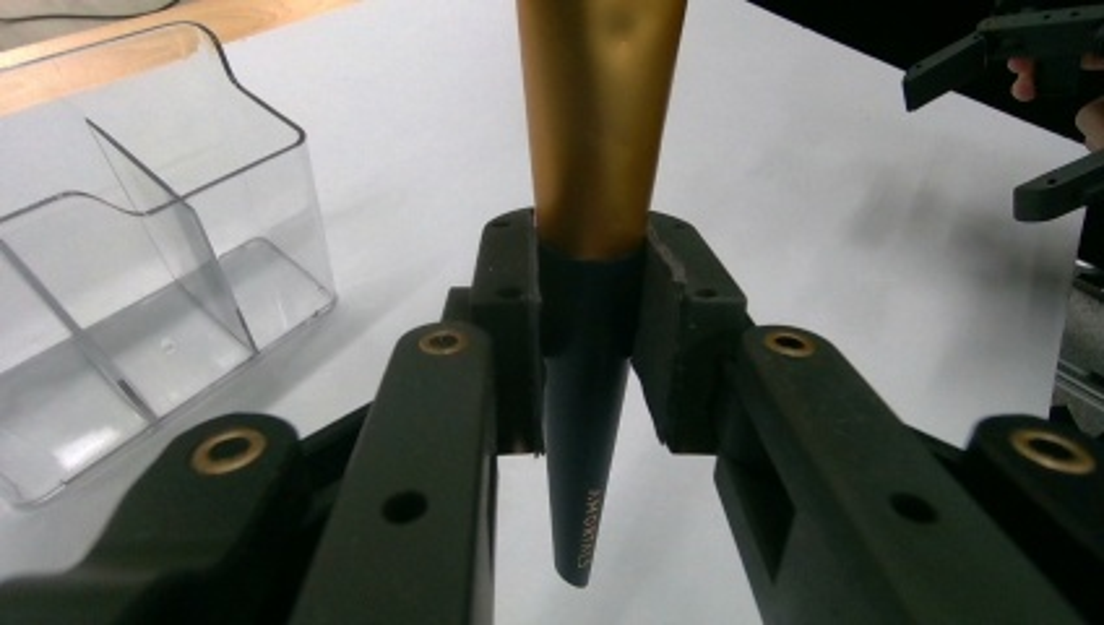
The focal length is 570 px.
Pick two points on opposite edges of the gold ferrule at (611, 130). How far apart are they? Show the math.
Physical size: about 2.0 cm
Opposite edges: (529, 130), (660, 130)
Size in the image = 660 - 529 = 131 px
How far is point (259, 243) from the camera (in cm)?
19.3
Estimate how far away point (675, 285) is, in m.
0.087
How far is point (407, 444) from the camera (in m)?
0.060
